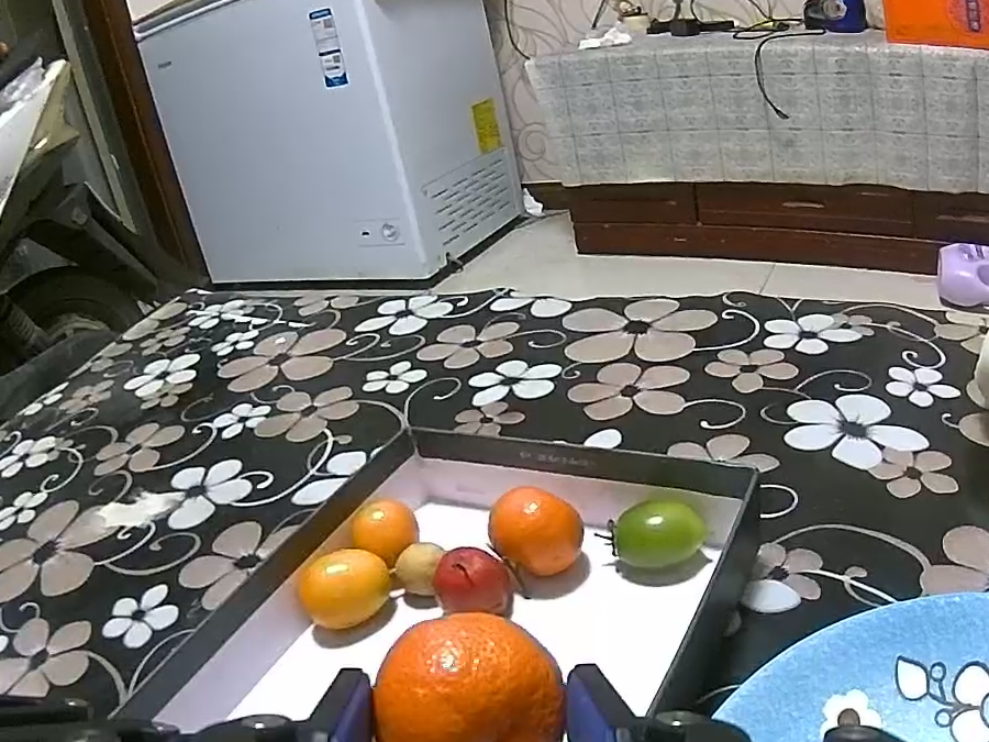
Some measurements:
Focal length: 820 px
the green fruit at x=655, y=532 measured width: 39 mm
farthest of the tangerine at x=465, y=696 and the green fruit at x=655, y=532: the green fruit
